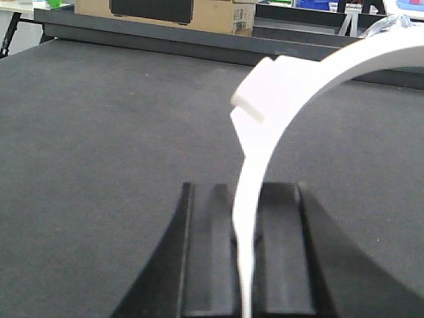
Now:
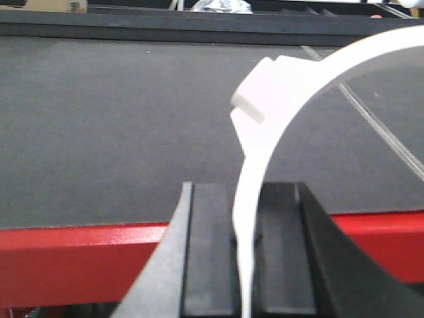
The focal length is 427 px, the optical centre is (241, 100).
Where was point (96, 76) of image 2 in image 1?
hidden
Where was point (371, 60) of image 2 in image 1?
moved
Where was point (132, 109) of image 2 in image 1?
[290, 180]
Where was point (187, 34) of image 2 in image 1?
hidden
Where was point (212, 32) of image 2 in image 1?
[397, 72]
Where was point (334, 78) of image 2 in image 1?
moved
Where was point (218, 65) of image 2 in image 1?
[406, 122]
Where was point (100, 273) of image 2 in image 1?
out of view
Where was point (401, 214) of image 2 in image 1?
out of view
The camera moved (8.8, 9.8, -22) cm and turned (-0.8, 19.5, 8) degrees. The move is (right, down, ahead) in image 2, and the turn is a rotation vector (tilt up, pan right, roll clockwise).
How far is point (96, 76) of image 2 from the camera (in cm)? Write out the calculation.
Match in image 1: hidden, so can't triangulate
Estimated depth: about 100.4 cm
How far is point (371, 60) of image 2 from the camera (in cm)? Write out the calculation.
Match in image 1: it moved, so can't triangulate
Estimated depth: about 12.9 cm
